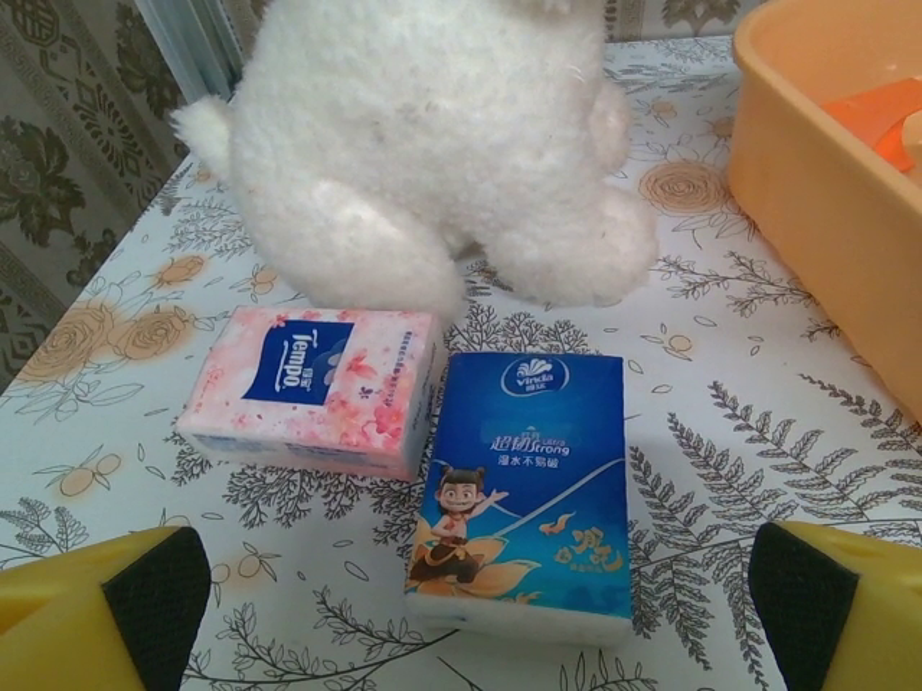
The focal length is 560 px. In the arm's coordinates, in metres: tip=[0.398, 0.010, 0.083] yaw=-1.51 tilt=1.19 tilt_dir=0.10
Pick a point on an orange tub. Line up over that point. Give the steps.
Orange tub: pixel (840, 215)
Where the gripper would land: (498, 632)
Error right in the image ≈ 0.106 m
Error up in the image ≈ 0.099 m
Image right, in the arm's axes = (cos(yaw), sin(yaw)) = (cos(-1.51), sin(-1.51)) = (0.061, -0.998)
Image up, in the arm's axes = (-sin(yaw), cos(yaw)) = (0.998, 0.061)
Move = error right × image right + error up × image up = 0.106 × (0.061, -0.998) + 0.099 × (0.998, 0.061) = (0.105, -0.100) m
Goal = tip + move = (0.398, 0.010) + (0.105, -0.100) = (0.503, -0.090) m
Length of the move = √(0.105² + (-0.100)²) = 0.145 m
Lined up already (within 0.02 m)? 0.145 ≥ 0.02, so no
